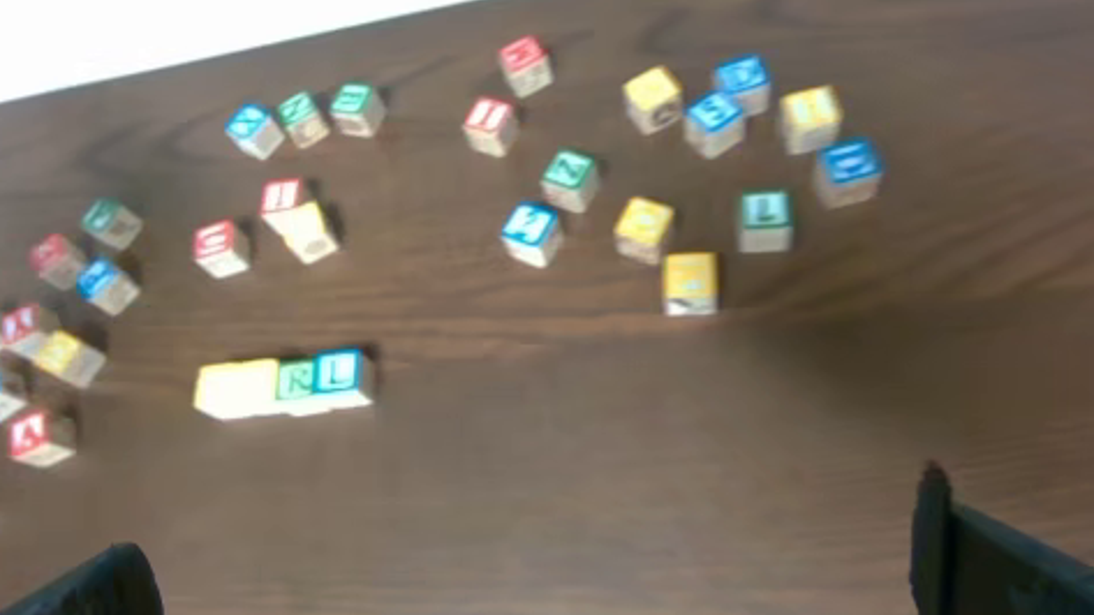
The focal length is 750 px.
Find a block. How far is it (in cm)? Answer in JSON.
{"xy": [651, 93], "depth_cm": 54.8}
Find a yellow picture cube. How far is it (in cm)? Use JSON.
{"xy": [810, 119], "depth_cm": 51.1}
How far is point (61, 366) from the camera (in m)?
0.564
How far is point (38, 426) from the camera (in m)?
0.545
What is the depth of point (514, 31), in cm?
64.7
